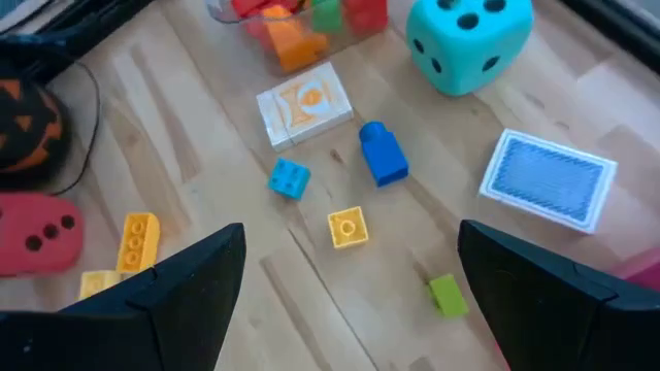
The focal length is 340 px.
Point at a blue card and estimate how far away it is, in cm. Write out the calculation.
Location: (550, 177)
Edge pixels: (535, 215), (560, 145)
Apparent span = sqrt((560 - 535)^2 + (215 - 145)^2) = 74 px
True span ≈ 6.6 cm
Depth = focal length * true span / apparent span = 340 * 6.6 / 74 = 30.3 cm
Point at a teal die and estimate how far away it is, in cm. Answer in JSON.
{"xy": [469, 41], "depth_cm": 26.6}
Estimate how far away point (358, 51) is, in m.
0.38
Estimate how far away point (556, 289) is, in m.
0.07
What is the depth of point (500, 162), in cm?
29.5
